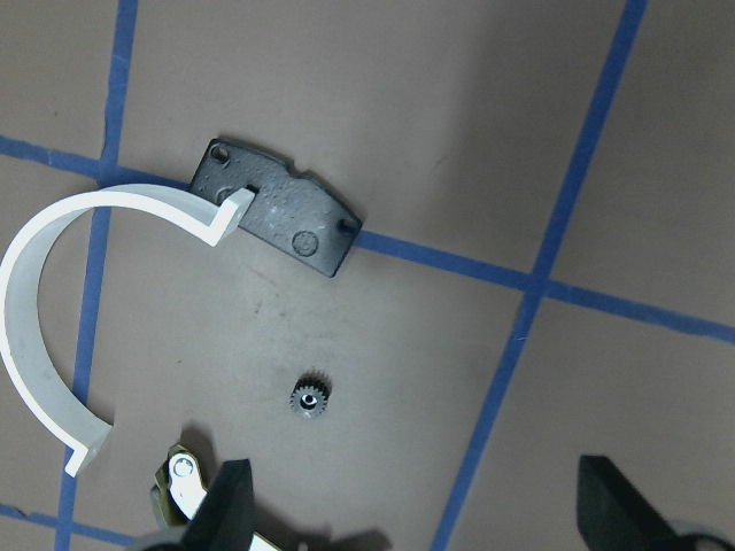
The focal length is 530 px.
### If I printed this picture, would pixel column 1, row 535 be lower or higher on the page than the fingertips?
lower

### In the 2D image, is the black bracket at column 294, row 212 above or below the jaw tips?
above

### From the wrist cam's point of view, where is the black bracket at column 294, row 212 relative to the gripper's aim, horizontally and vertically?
5.3 cm left; 7.7 cm up

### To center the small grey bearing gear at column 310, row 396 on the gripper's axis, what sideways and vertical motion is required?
4.9 cm left; 3.0 cm down

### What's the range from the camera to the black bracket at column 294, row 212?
28.0 cm

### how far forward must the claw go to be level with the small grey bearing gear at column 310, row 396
15.1 cm

